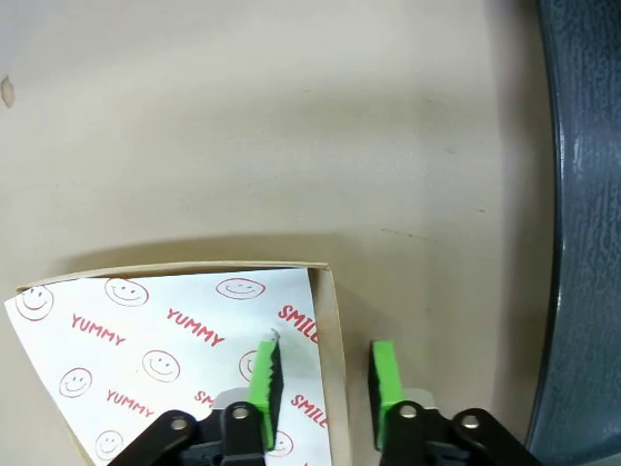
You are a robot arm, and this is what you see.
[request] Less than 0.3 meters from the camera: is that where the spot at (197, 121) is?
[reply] yep
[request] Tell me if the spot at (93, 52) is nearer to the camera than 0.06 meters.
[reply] nope
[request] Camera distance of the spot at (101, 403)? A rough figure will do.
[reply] I'd say 0.16 meters.
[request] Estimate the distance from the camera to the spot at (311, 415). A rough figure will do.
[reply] Around 0.16 meters.
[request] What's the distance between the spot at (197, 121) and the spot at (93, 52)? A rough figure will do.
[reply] 0.06 meters or so.
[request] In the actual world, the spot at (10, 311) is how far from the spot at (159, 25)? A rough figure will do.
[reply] 0.13 meters or so.
